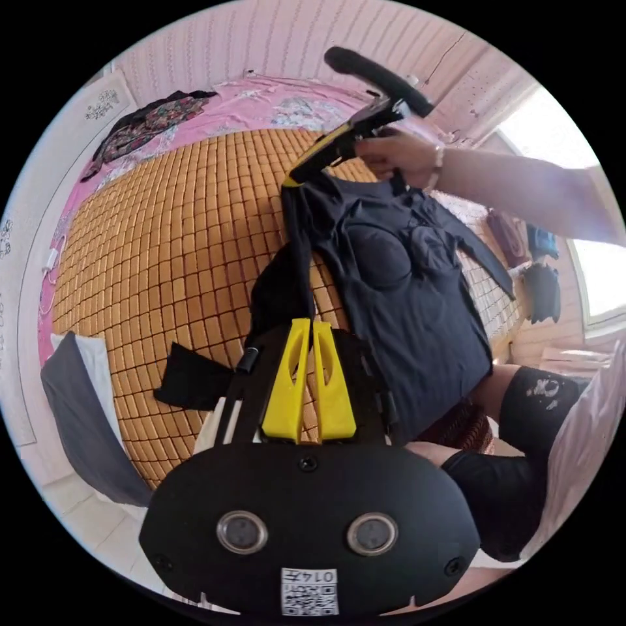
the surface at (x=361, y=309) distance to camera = 39.7 cm
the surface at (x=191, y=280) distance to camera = 34.0 cm
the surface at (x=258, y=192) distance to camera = 40.9 cm
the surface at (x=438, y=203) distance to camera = 58.7 cm
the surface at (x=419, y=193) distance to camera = 53.9 cm
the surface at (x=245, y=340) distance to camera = 33.4 cm
